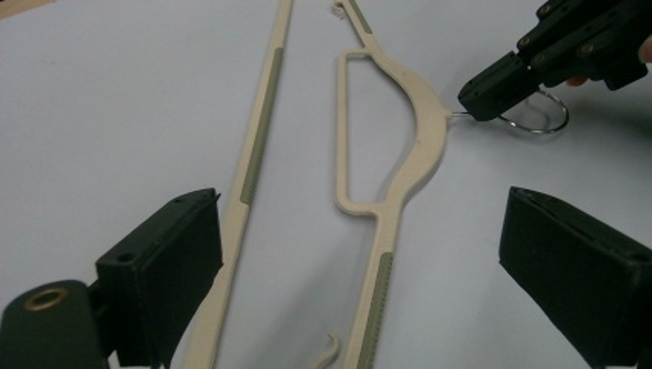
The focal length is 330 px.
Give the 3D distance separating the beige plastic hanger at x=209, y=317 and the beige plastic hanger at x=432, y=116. 177 millimetres
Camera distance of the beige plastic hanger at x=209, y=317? 142 millimetres
